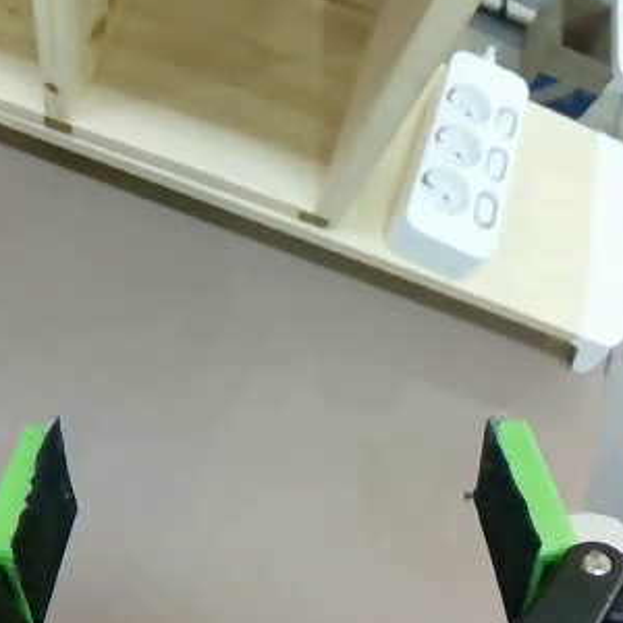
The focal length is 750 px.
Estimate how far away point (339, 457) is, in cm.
51.0
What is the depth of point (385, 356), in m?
0.547
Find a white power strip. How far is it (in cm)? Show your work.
Position in the image: (449, 214)
Edge pixels: (418, 149), (510, 182)
Apparent size = √((510 − 418)² + (182 − 149)²) = 98 px
Real size ≈ 7.2 cm
Depth = focal length × real size ÷ apparent size = 750 × 7.2 ÷ 98 = 55.1 cm
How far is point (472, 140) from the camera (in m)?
0.537
